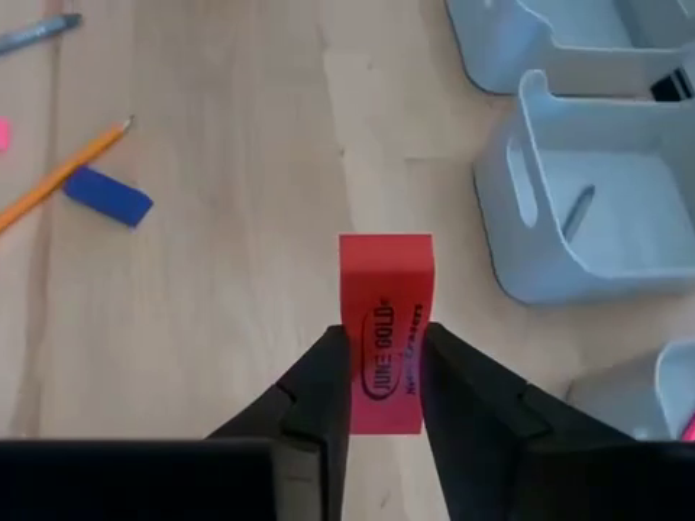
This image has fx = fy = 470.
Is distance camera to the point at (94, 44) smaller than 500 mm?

Yes.

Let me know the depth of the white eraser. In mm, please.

White eraser not found.

